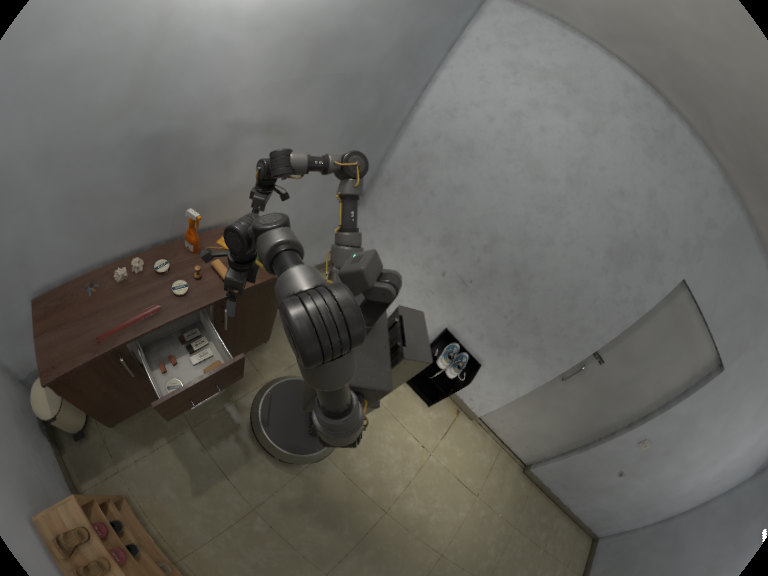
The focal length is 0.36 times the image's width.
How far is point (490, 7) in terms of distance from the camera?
0.98 meters

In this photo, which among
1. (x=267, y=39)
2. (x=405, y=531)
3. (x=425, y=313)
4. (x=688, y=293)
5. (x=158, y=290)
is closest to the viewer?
(x=267, y=39)

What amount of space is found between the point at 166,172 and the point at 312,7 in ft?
2.82

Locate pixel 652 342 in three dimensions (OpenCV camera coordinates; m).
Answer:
(1.767, 0.359, 1.172)

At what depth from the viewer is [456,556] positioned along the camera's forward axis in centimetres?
129.5

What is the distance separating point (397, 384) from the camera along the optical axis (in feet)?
2.75

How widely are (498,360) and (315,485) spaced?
5.033 ft

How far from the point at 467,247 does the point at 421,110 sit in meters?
0.99

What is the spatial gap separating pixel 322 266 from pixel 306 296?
225.9 centimetres

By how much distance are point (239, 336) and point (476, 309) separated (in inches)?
61.03

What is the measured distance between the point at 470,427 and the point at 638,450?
1584 millimetres

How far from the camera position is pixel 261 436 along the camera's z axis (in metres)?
1.23

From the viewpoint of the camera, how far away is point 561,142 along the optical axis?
3.800 feet

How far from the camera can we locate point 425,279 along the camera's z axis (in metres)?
2.04

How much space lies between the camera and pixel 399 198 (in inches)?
75.91

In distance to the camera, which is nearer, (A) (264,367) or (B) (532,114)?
(B) (532,114)

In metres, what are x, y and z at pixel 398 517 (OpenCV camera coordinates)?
(0.098, 1.547, 1.405)

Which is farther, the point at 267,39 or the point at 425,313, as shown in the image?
the point at 425,313

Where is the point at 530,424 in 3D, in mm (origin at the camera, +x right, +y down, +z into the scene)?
(1267, 1181, 1948)

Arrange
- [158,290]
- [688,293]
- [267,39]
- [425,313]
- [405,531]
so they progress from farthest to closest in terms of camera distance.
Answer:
[425,313], [405,531], [688,293], [158,290], [267,39]

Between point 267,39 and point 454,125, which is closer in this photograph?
point 267,39

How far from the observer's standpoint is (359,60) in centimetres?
100.5

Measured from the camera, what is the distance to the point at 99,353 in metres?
0.59
